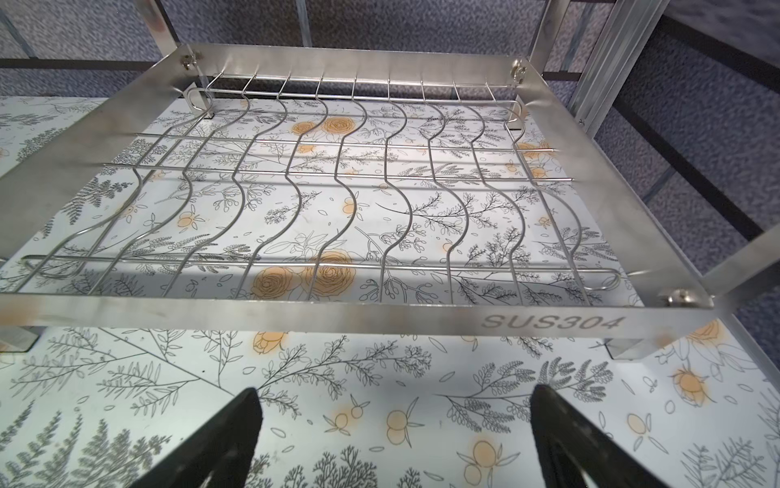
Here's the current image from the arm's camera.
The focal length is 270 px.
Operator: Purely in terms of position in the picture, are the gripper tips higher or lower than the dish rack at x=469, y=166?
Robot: Lower.
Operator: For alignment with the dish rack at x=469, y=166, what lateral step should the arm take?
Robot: 80 millimeters right.
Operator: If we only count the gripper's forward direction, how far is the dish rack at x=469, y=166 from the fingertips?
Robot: 238 millimeters.
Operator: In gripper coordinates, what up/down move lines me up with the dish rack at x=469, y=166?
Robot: 27 millimeters up.
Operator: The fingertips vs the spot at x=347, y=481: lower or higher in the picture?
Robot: Higher.
